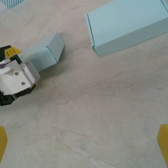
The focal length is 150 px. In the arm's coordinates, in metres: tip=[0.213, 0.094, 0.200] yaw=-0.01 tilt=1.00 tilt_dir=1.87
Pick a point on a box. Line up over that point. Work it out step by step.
Box: at (131, 19)
Going straight down, the gripper lands at: (131, 145)
Gap right in the image ≈ 0.042 m
Gap up in the image ≈ 0.217 m
Image right, in the arm's axes = (cos(yaw), sin(yaw)) = (cos(-0.01), sin(-0.01)) = (1.000, -0.010)
Image up, in the arm's axes = (-sin(yaw), cos(yaw)) = (0.010, 1.000)
Move = gap right · image right + gap up · image up = 0.042 · (1.000, -0.010) + 0.217 · (0.010, 1.000) = (0.044, 0.217) m
Target = tip + move = (0.213, 0.094) + (0.044, 0.217) = (0.257, 0.311) m
Length of the move = √(0.044² + 0.217²) = 0.221 m
Lined up already (within 0.02 m)? 0.221 ≥ 0.02, so no
